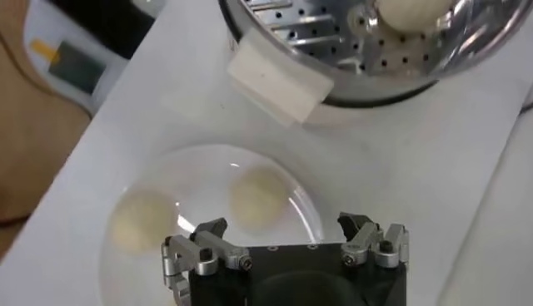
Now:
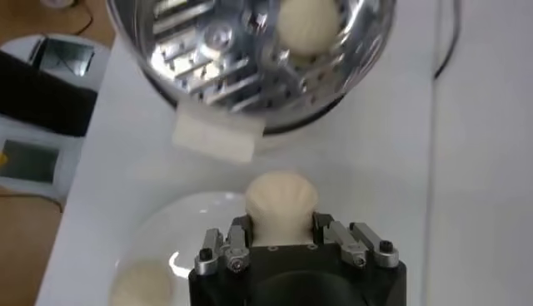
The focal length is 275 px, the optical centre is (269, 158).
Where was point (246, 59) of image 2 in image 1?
[329, 15]
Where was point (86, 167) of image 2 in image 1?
[127, 82]
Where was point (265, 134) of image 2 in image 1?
[325, 102]
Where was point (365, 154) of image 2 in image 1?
[412, 165]
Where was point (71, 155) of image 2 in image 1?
[114, 73]
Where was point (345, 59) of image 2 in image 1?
[441, 47]
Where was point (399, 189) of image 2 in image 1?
[436, 214]
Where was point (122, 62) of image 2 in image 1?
out of view
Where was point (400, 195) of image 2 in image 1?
[435, 221]
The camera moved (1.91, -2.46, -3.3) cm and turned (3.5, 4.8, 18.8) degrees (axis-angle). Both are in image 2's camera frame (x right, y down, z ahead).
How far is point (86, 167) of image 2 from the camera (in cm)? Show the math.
Match in image 1: (127, 82)
Lens distortion: small
With the camera's turn undone = (127, 82) rotated by (-3.5, -4.8, -18.8) degrees = (83, 151)
Disparity in y = 151 - 167 = -16 px
Pixels from centre = 151 - 158 = -7 px
Depth = (focal length * move down - pixels from centre * move ahead) / disparity = (275 * (-2.46) - (-7) * (-3.3)) / (-16) = (-676.5 - 23.1) / (-16) = -699.6 / (-16) = 43.7 cm
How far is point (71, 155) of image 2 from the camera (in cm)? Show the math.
Match in image 1: (114, 73)
Lens distortion: small
With the camera's turn undone = (114, 73) rotated by (-3.5, -4.8, -18.8) degrees = (67, 147)
Disparity in y = 147 - 155 = -8 px, too small to triangulate
Estimated depth ≈ 89.7 cm
